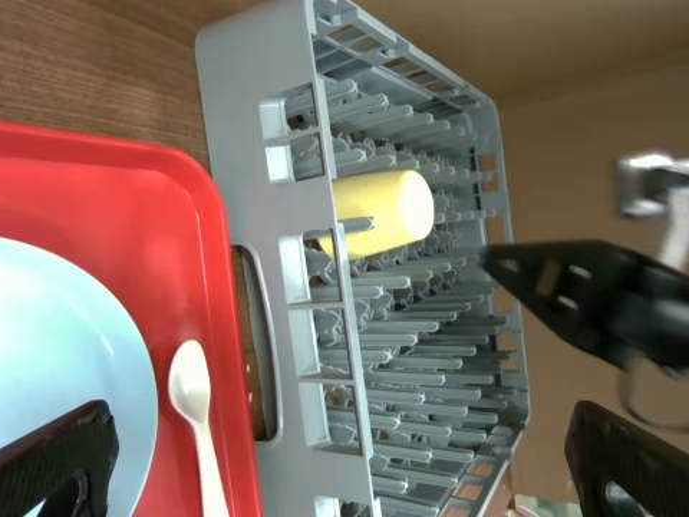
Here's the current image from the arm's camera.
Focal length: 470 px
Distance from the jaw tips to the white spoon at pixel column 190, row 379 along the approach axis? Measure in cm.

16.6cm

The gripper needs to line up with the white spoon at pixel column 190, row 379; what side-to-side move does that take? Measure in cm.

left 10.1cm

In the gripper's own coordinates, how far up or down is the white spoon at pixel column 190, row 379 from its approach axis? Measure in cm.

down 13.1cm

